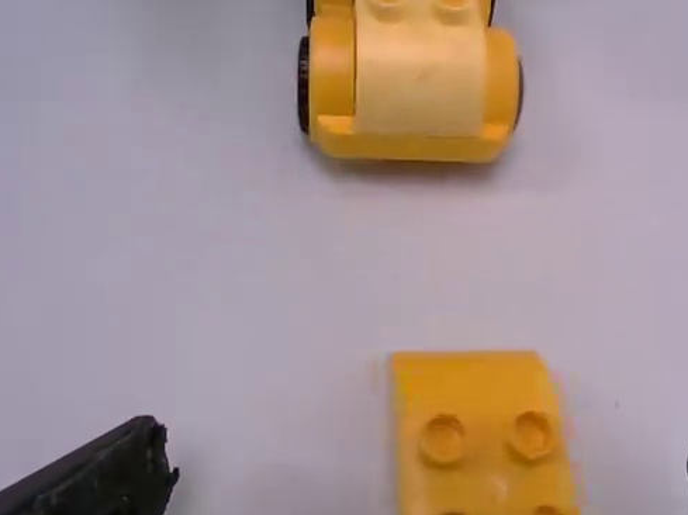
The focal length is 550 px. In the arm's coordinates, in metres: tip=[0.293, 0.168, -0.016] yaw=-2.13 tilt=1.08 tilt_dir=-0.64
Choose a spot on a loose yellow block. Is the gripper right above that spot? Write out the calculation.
Loose yellow block: at (487, 463)
Going straight down, the gripper lands at: (426, 450)
Gap right in the picture ~ 0.011 m
Gap up in the picture ~ -0.001 m
Picture right, in the arm's axes = (cos(yaw), sin(yaw)) = (cos(-2.13), sin(-2.13)) = (-0.531, -0.848)
Picture up, in the arm's axes = (-sin(yaw), cos(yaw)) = (0.848, -0.531)
Move = gap right * picture right + gap up * picture up = 0.011 * (-0.531, -0.848) + (-0.001) * (0.848, -0.531) = (-0.007, -0.009) m
New position = tip + move = (0.293, 0.168) + (-0.007, -0.009) = (0.286, 0.159) m
Distance to move = sqrt((-0.007)**2 + (-0.009)**2) = 0.011 m
Lined up (within 0.02 m)? 0.011 < 0.02, so yes
